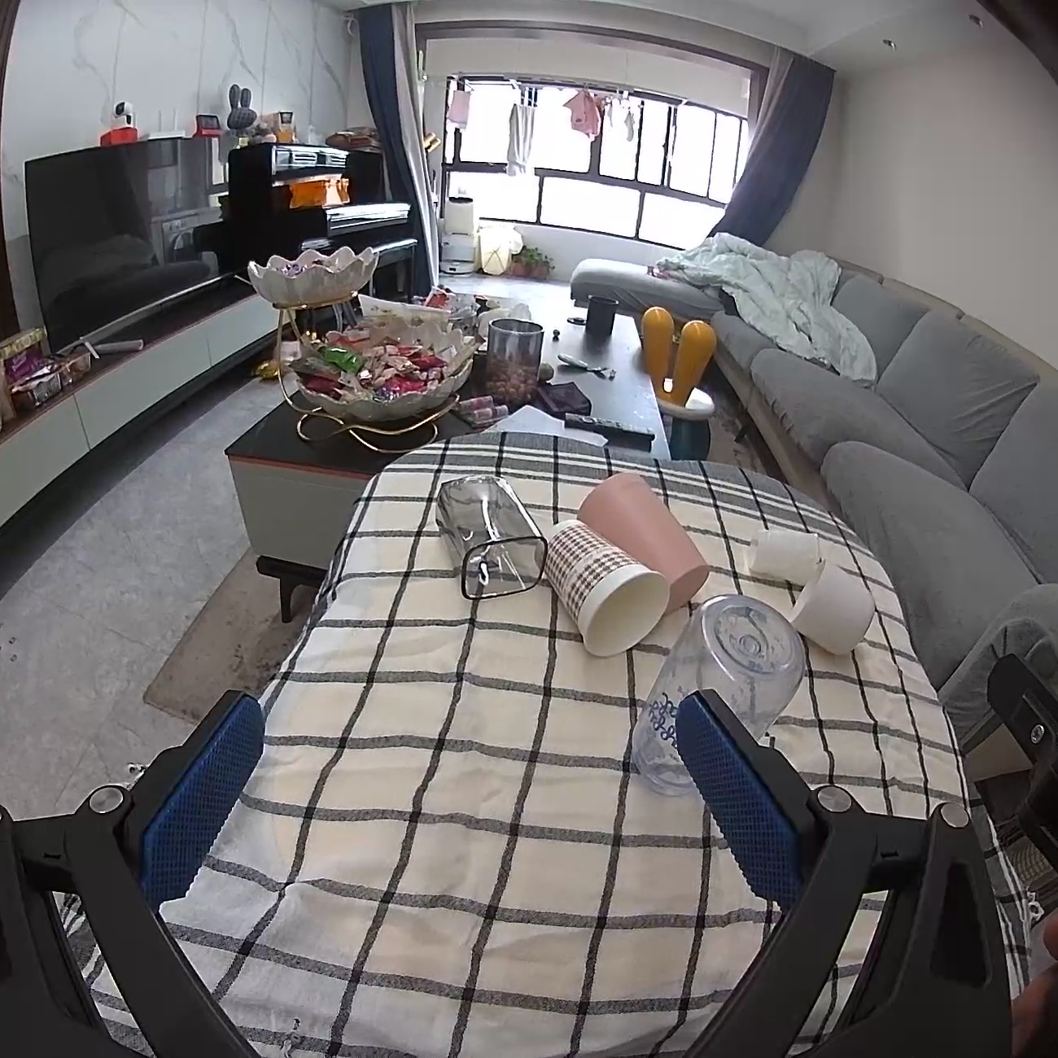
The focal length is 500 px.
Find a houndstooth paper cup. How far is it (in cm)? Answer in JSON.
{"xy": [613, 596], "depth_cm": 31.3}
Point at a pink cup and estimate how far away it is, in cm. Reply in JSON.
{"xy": [622, 509], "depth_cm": 38.2}
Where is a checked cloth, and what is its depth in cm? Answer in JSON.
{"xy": [445, 861], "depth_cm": 23.3}
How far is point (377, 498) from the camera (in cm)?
47.6
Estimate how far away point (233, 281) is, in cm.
191.7
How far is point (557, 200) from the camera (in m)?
3.697
